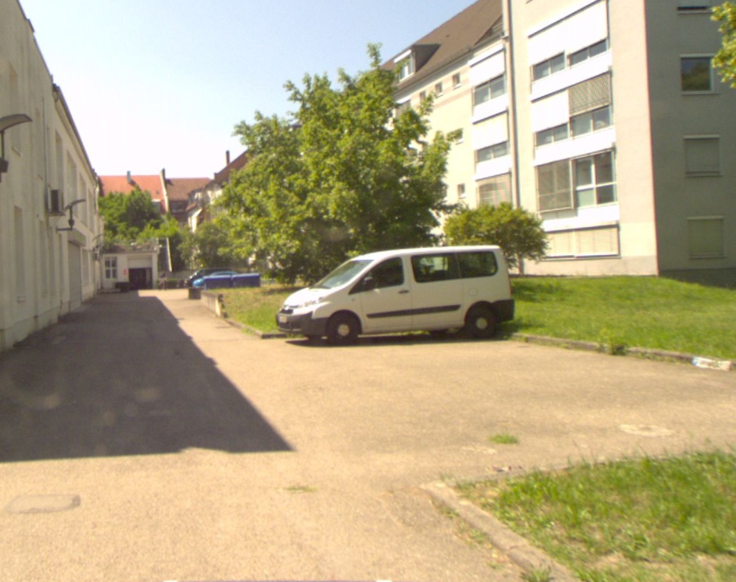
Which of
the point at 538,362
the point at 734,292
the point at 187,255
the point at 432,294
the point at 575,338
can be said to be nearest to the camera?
the point at 538,362

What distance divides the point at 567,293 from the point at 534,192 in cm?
1217

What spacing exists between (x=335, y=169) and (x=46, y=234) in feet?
31.2

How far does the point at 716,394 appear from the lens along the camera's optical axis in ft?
29.0

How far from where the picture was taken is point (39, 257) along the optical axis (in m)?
15.7

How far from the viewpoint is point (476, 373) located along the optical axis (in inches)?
407

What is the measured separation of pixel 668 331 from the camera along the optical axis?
15.1 metres

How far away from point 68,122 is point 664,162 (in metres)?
23.3

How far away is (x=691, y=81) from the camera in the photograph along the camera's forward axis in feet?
110

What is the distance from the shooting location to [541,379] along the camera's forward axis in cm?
986

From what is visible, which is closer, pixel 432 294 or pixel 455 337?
pixel 432 294

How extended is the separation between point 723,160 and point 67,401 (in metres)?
27.6

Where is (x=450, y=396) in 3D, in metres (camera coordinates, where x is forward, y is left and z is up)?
(8.40, -0.84, -1.27)

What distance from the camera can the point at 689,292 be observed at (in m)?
24.1

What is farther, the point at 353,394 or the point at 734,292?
the point at 734,292

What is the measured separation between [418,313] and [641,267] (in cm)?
1750

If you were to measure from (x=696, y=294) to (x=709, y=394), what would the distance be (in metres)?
16.0

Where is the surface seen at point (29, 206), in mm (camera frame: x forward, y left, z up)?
(15038, 8953, 2245)

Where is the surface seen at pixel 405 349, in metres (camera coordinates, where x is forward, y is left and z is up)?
(13.37, -0.53, -1.15)

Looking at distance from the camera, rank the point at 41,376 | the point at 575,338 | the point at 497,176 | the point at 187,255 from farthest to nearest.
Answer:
1. the point at 187,255
2. the point at 497,176
3. the point at 575,338
4. the point at 41,376

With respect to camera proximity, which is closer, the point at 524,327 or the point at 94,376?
the point at 94,376

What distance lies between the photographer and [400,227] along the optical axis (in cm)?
2005

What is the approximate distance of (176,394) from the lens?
8172mm
